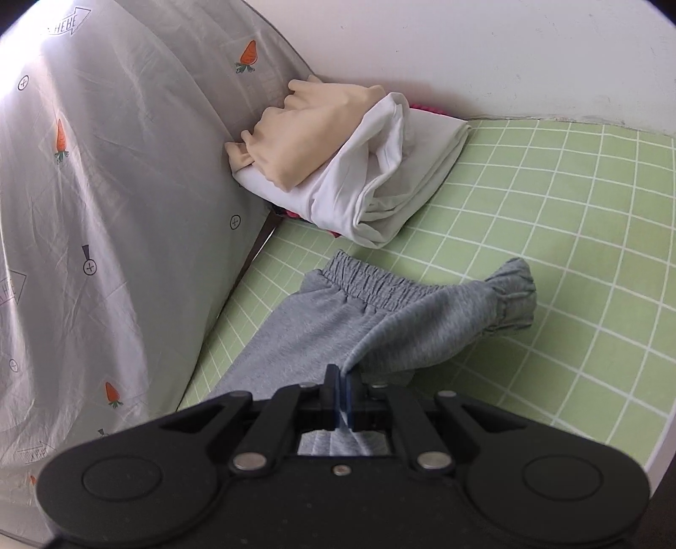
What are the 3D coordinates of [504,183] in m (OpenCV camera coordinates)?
(0.175, -0.124, 0.301)

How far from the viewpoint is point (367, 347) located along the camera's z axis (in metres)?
0.139

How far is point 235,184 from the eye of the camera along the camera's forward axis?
52.6 cm

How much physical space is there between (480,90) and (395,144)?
0.548 feet

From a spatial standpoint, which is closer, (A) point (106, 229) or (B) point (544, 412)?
(B) point (544, 412)

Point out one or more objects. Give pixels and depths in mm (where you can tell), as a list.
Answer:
- grey carrot-printed sheet (105, 190): 359 mm
- gathered elastic waistband (367, 283): 339 mm
- grey marl jersey trousers (380, 325)

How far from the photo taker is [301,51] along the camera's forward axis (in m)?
0.438

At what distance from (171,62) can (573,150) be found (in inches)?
22.55

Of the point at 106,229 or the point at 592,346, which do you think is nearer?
the point at 592,346

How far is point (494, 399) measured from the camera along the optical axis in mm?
213

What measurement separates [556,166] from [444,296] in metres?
0.250

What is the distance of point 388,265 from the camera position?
1.195 ft

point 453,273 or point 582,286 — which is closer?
point 582,286

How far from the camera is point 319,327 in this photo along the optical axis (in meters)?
0.353

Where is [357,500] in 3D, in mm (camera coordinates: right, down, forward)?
(2, 36, 46)

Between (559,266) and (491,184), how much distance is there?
0.449 ft

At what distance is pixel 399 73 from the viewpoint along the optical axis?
384 millimetres

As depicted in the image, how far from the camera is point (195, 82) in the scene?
1.251ft
